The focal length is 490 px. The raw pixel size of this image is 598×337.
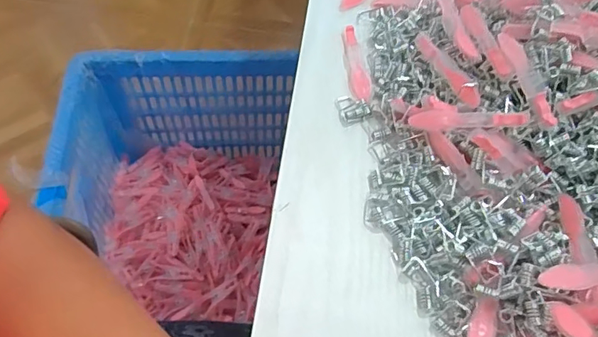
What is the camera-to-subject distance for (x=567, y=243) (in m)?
0.311

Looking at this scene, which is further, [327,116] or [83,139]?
[83,139]

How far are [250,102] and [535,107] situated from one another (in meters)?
0.683

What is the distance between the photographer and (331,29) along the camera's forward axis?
435mm

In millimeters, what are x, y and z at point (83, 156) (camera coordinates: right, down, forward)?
(-362, -20, 820)

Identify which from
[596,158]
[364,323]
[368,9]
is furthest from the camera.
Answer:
[368,9]

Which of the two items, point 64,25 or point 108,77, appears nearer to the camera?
point 108,77

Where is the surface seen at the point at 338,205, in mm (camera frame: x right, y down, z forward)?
(28, 26, 343)

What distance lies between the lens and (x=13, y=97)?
1.339m

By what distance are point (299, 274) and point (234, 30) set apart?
1295 millimetres

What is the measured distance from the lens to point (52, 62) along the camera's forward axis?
1.365 m

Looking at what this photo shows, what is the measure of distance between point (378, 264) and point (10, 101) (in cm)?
134.6

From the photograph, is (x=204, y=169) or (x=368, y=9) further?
(x=204, y=169)

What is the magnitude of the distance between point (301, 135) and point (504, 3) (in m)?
0.200

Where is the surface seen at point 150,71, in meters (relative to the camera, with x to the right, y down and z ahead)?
(-0.261, -0.171, 0.861)

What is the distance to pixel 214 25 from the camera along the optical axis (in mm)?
1499

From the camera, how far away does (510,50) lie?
368mm

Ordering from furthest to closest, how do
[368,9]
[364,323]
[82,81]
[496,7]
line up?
[82,81]
[368,9]
[496,7]
[364,323]

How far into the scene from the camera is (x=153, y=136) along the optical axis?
1034 millimetres

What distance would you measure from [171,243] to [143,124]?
263 mm

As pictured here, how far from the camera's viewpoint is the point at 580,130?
348mm

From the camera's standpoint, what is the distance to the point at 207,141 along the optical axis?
1078 mm

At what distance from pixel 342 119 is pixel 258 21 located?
46.96 inches
